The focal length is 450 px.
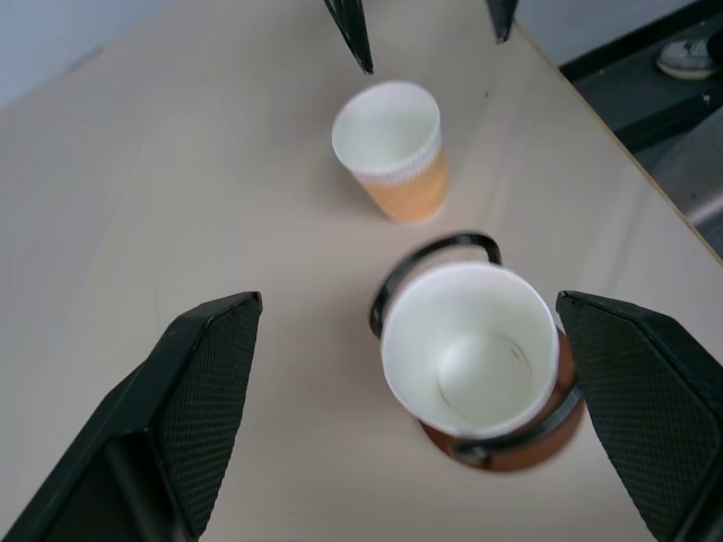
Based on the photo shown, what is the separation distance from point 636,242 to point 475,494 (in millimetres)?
186

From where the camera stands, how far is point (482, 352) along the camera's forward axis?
280mm

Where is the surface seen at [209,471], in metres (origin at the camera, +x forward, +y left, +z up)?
(0.073, 0.025, -0.033)

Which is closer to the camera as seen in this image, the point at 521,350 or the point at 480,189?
the point at 521,350

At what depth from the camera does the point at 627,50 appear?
39.16 inches

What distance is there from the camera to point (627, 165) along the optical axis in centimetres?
29.9

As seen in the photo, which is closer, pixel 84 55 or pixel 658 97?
pixel 84 55

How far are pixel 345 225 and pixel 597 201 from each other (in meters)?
0.183

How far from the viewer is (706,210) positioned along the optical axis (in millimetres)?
488

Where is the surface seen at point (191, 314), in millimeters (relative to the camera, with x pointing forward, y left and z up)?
(82, 31, -8)

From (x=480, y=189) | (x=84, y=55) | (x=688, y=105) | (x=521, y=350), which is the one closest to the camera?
(x=521, y=350)

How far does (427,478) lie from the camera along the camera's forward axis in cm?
26.8

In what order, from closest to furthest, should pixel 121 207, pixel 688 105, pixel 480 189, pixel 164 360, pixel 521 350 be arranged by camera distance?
pixel 164 360
pixel 521 350
pixel 480 189
pixel 121 207
pixel 688 105

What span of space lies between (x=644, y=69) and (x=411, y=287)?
1.084 m

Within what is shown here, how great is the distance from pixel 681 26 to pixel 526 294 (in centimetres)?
114.0

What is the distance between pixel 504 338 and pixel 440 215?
0.107 m

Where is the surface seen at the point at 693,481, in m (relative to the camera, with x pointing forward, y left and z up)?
(0.062, -0.047, -0.030)

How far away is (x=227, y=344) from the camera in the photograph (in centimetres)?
8.2

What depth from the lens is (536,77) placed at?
1.136 ft

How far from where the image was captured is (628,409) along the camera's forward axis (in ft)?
0.253

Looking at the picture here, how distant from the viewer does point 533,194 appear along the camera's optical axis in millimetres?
315

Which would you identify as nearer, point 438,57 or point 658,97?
point 438,57
